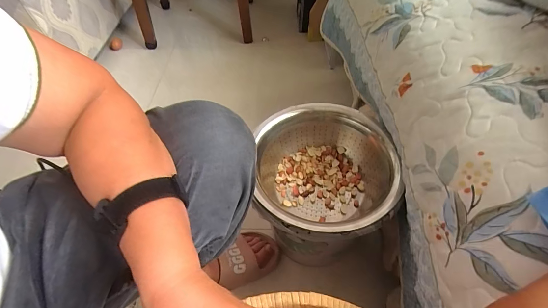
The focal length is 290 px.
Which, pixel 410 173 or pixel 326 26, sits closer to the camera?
pixel 410 173

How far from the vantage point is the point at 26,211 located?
0.329 m

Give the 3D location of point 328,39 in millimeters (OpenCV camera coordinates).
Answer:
(152, -318, 803)

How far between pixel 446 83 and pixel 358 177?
0.770 feet

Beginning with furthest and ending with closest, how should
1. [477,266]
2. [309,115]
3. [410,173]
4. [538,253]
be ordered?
[309,115]
[410,173]
[477,266]
[538,253]

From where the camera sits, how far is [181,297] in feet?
0.668

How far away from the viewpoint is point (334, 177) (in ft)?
1.816

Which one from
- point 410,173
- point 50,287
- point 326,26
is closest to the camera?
point 50,287

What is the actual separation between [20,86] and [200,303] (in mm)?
204

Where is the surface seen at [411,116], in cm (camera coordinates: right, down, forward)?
(18.8, -5.1, 39.4)

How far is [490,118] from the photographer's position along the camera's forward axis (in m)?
0.311

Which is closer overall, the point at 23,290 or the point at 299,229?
the point at 23,290

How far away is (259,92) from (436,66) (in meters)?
0.999

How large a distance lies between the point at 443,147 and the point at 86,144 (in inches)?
14.45

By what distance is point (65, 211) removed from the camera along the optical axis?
313 mm

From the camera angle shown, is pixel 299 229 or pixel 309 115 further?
pixel 309 115

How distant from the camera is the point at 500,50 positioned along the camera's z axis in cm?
35.7

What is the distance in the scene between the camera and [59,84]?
24.0 cm

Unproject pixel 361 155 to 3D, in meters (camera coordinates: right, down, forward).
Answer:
(0.170, 0.002, 0.561)

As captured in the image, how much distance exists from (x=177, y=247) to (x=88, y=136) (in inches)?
4.88

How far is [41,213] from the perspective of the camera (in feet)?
1.071

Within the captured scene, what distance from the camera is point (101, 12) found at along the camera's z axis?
3.696 feet

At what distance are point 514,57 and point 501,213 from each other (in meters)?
0.203
